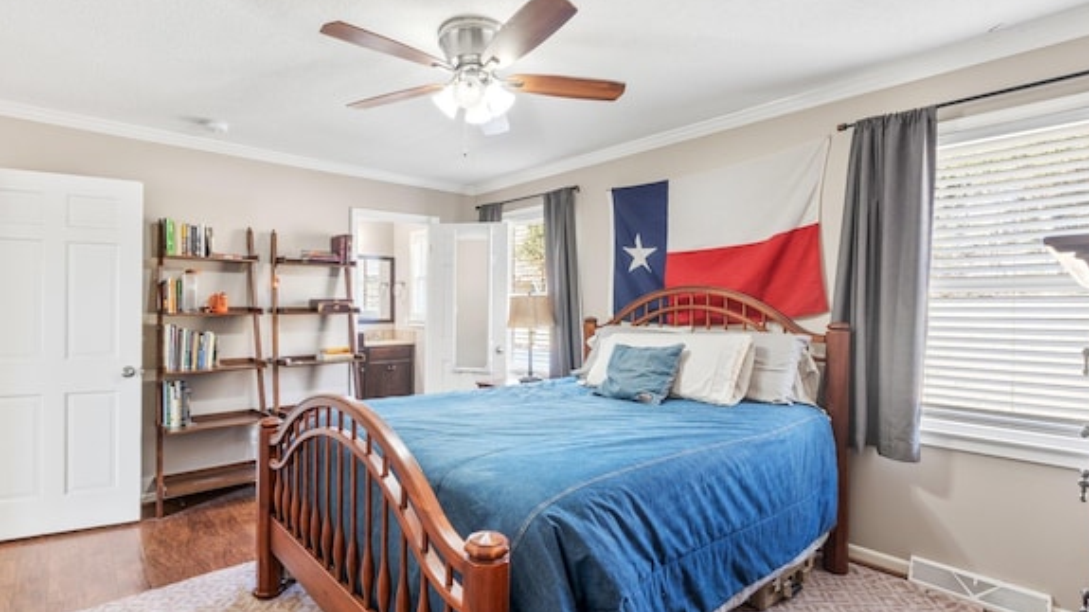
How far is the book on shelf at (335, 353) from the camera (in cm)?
452.9
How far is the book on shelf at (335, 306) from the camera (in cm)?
446.5
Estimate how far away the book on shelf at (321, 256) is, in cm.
439.1
